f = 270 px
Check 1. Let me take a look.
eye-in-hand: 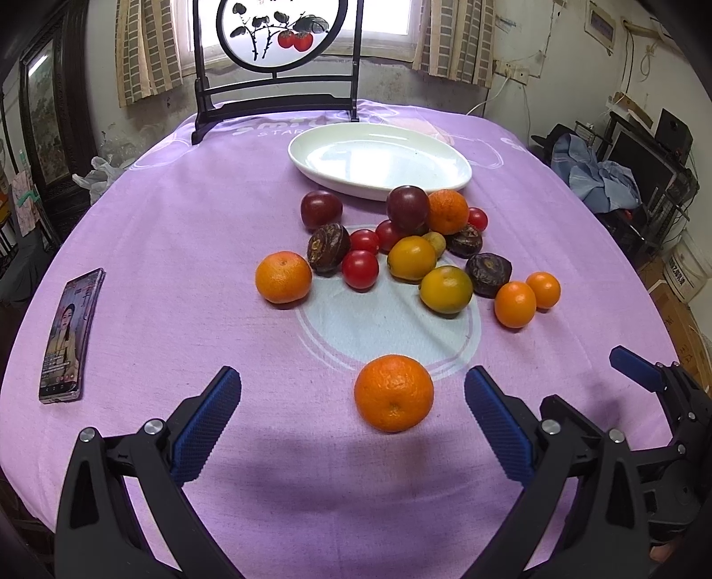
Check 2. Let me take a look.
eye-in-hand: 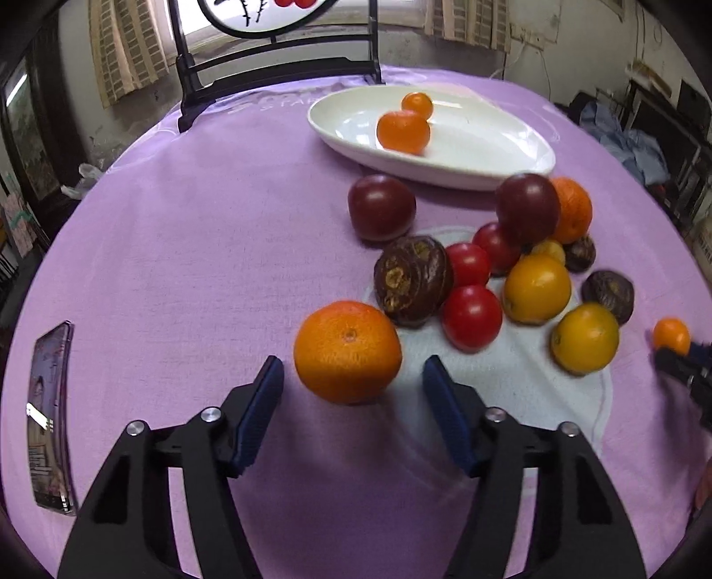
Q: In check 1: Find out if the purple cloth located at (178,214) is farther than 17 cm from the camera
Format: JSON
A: {"value": true}
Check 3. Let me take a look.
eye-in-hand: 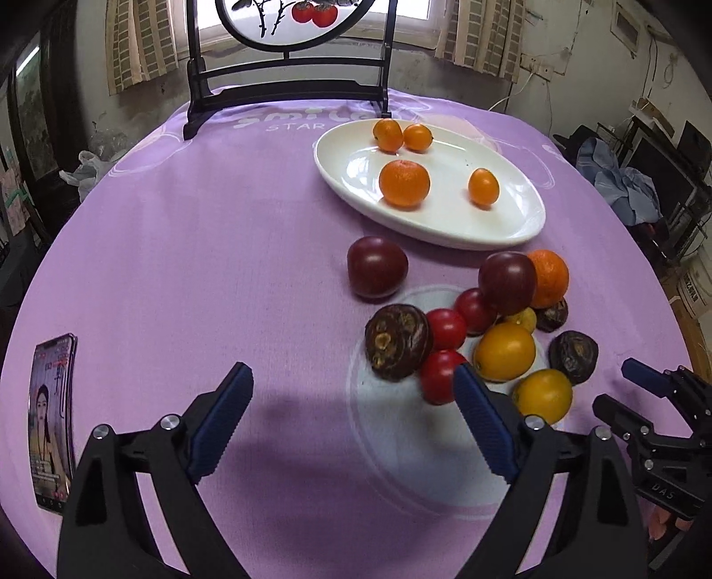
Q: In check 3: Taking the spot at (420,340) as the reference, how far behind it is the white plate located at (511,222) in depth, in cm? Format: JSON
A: {"value_cm": 10.6}
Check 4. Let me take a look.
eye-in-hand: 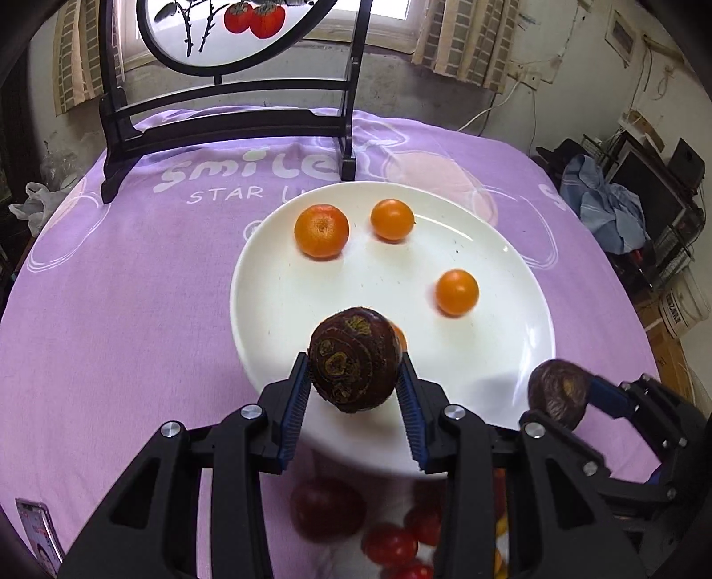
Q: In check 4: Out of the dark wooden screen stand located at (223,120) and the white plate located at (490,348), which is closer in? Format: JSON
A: {"value": "white plate"}
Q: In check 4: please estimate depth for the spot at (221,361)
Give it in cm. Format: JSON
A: {"value_cm": 16.8}
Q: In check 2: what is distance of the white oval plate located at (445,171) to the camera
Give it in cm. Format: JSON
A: {"value_cm": 15.6}
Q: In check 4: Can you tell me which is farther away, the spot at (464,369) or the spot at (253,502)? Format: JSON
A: {"value": "spot at (464,369)"}
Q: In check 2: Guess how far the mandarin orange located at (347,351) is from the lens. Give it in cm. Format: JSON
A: {"value_cm": 9.6}
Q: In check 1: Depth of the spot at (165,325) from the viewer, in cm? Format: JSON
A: {"value_cm": 18.8}
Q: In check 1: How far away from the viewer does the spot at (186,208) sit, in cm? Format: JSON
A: {"value_cm": 28.7}
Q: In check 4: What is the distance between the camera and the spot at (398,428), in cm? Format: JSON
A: {"value_cm": 15.3}
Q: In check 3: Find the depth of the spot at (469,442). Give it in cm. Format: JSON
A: {"value_cm": 13.3}
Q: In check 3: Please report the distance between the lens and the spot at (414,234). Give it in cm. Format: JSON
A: {"value_cm": 19.6}
